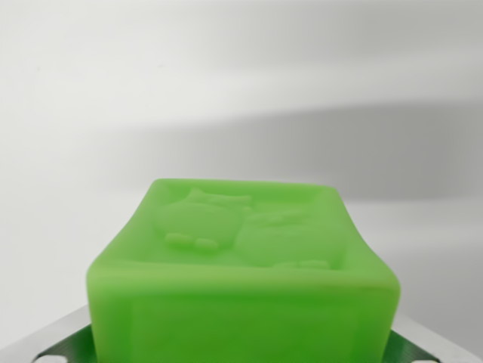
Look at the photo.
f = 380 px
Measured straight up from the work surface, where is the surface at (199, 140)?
Around 0.0 in
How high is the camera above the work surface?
Around 8.9 in
